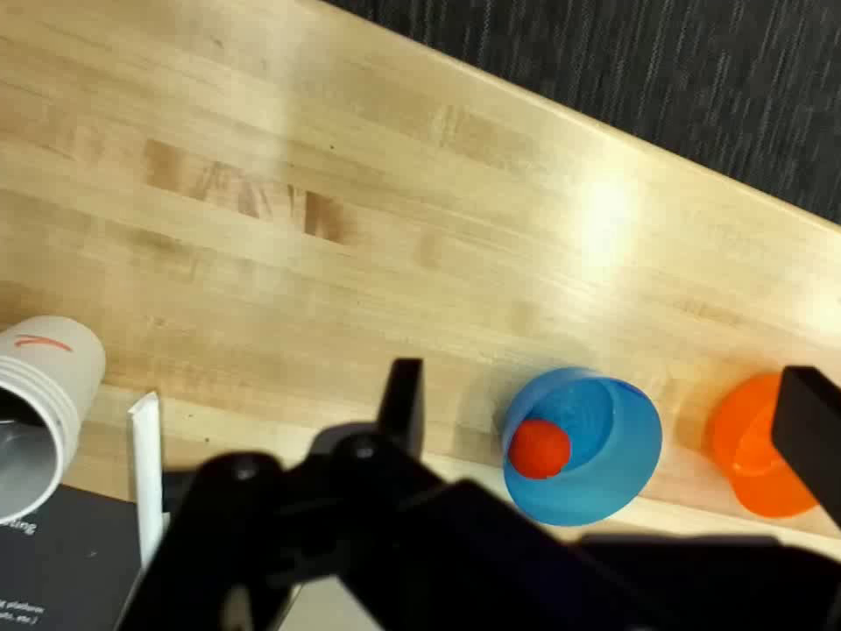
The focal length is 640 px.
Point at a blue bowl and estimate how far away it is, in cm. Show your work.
Position in the image: (615, 472)
Opposite edges: (502, 447), (661, 447)
Apparent size = 661 − 502 = 159 px
Physical size ≈ 12.0 cm
Depth = focal length × physical size / apparent size = 640 × 12.0 / 159 = 48.3 cm
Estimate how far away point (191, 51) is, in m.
0.357
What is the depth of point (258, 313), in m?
0.412
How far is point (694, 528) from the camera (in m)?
0.562
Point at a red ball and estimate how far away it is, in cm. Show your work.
Position in the image: (540, 448)
Opposite edges: (511, 440), (568, 461)
Apparent size = √((568 − 511)² + (461 − 440)²) = 61 px
Physical size ≈ 4.2 cm
Depth = focal length × physical size / apparent size = 640 × 4.2 / 61 = 44.1 cm
